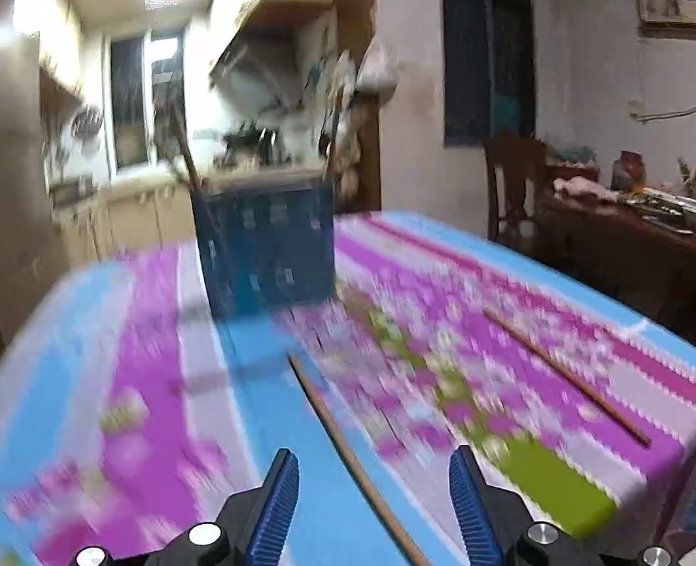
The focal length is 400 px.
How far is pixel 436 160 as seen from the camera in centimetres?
186.0

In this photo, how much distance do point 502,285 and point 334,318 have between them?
230 mm

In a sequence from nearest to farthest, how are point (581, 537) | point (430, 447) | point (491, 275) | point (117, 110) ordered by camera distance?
point (581, 537) → point (430, 447) → point (491, 275) → point (117, 110)

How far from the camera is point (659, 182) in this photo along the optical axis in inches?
64.95

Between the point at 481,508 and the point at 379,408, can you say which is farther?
the point at 379,408

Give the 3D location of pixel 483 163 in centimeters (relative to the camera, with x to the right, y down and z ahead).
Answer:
(70.4, -66.1, 201.4)

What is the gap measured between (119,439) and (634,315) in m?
0.564

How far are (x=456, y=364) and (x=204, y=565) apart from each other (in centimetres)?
30.0

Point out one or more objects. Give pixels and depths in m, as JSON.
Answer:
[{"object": "striped floral tablecloth", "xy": [165, 363], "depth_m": 0.356}, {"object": "blue utensil holder", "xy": [266, 248], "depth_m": 0.416}]

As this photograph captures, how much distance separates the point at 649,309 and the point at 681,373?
118.9cm

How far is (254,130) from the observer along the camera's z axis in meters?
2.242

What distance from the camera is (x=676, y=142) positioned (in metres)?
1.501

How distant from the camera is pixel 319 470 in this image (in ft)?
0.746

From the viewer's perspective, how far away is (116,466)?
0.743 ft

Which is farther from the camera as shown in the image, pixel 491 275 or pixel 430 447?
pixel 491 275

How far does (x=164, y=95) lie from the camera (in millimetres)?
3125

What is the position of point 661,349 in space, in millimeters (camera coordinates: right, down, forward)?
(338, 56, 336)

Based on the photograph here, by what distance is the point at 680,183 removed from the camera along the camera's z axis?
4.731 ft
